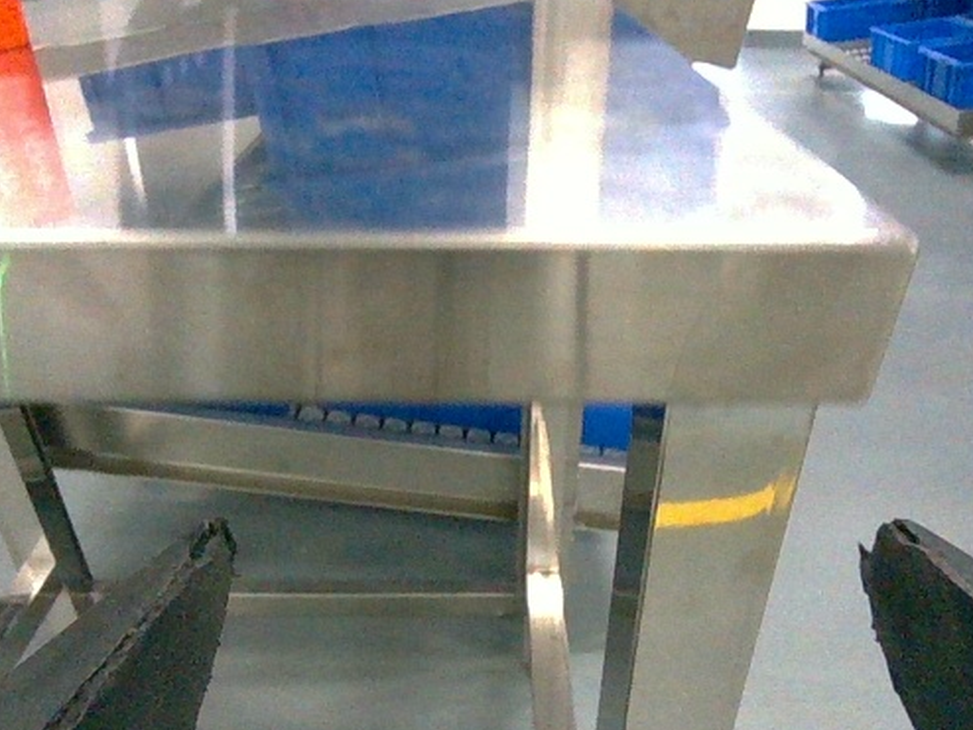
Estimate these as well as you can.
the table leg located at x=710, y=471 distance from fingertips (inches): 5
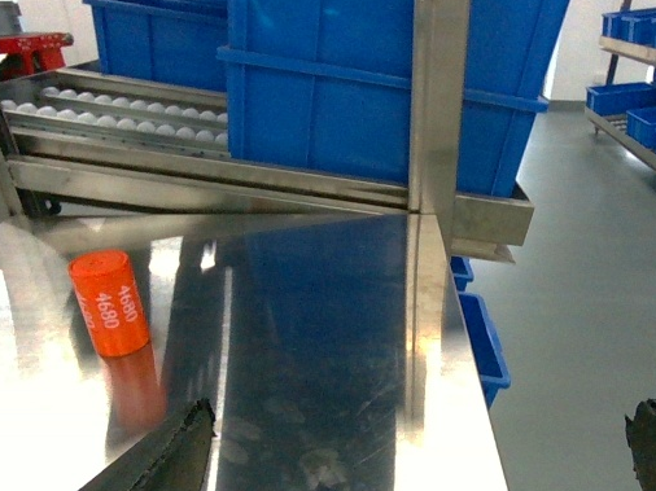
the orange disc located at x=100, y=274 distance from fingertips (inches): 15
